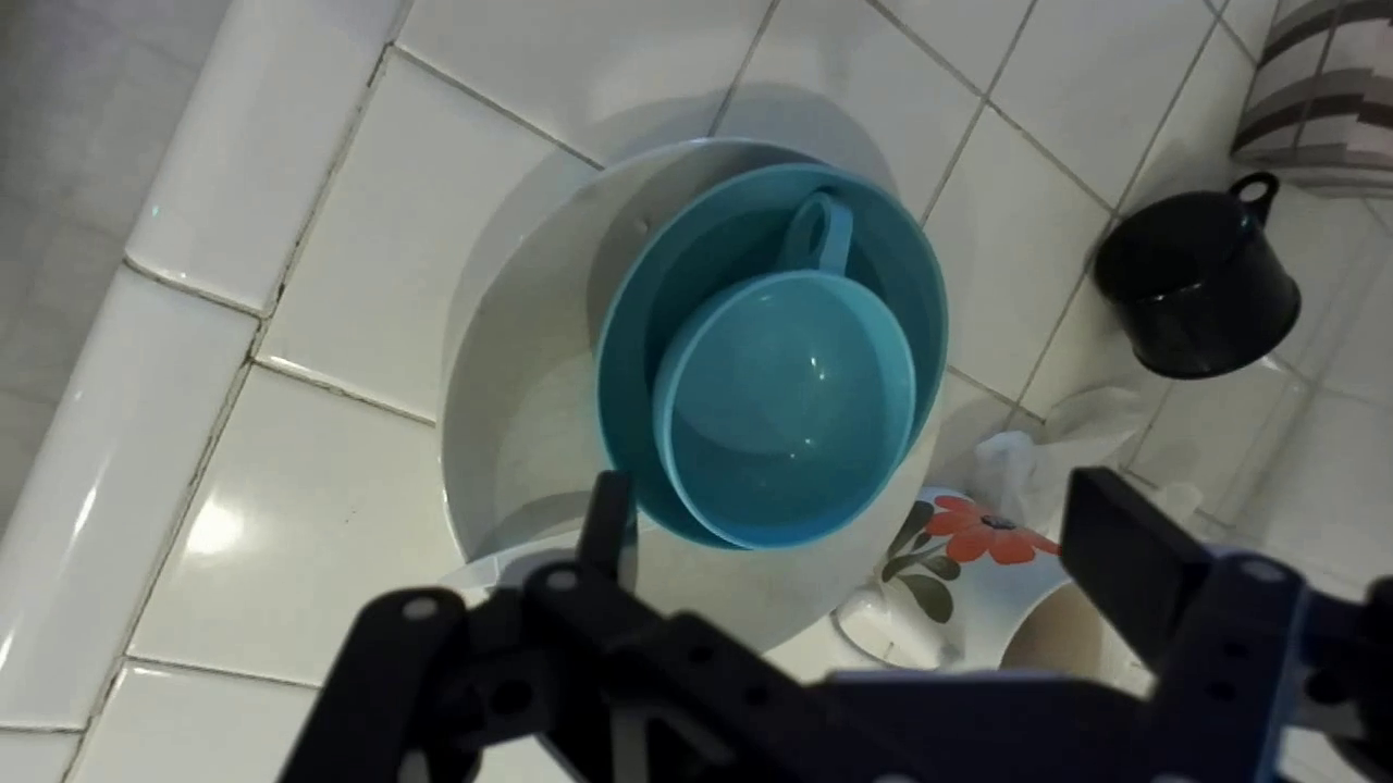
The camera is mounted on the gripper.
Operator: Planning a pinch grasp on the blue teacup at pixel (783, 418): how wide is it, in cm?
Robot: 10.1 centimeters, roughly.
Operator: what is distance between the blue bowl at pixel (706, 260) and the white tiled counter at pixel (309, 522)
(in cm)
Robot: Close to 17.0 centimeters.
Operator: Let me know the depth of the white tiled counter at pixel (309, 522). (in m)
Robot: Around 0.286 meters.
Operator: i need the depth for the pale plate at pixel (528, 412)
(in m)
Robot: About 0.294 meters.
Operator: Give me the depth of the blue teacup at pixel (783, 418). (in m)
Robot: The camera is 0.321 meters from the blue teacup at pixel (783, 418).
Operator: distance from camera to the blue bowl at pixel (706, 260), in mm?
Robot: That's 285 millimeters.
